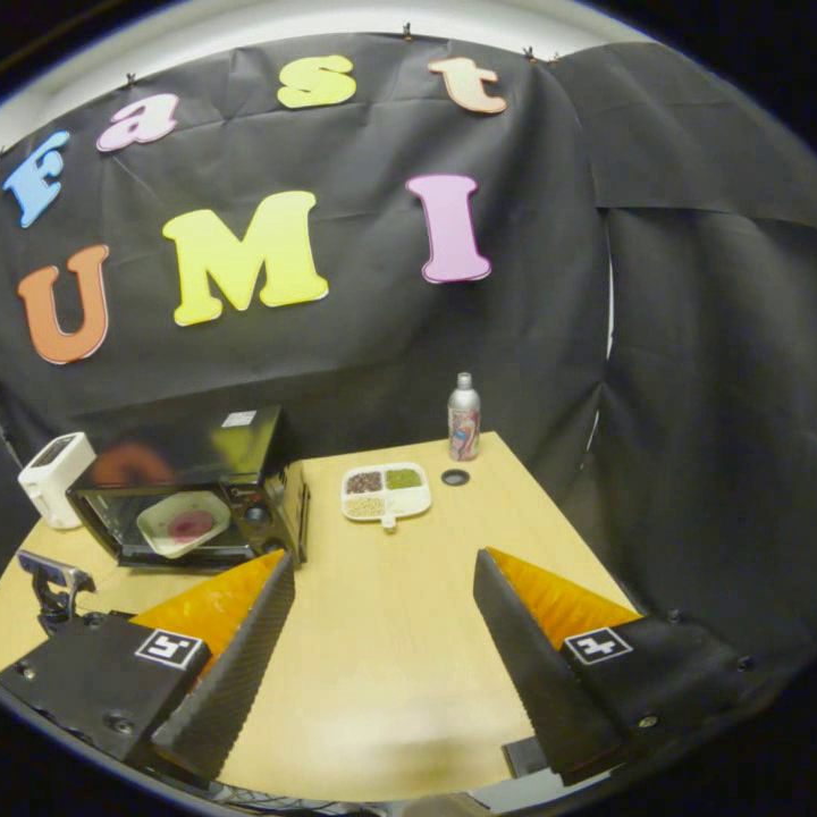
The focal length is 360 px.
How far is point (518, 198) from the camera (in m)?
0.676
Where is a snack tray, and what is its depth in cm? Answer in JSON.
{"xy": [386, 495], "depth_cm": 64.3}
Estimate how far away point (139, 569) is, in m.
0.493
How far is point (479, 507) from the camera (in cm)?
59.6
